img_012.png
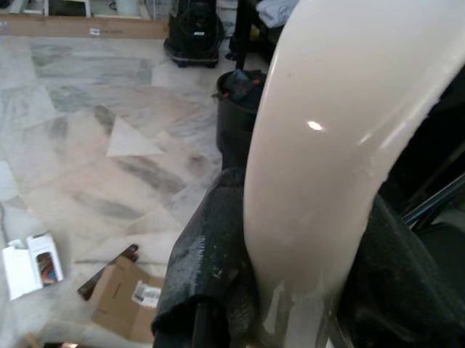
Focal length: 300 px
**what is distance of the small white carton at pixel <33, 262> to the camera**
75.6 cm

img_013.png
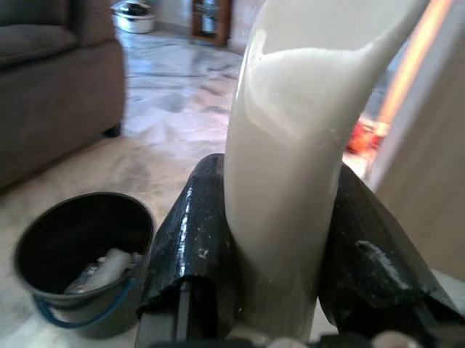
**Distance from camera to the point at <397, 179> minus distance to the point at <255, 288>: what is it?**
81.8 cm

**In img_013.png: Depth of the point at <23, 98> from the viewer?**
91.7 cm

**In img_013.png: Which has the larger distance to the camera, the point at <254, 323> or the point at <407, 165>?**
the point at <407, 165>

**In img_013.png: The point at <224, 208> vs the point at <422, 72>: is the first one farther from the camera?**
no

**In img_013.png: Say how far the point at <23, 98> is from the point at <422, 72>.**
121.7 cm

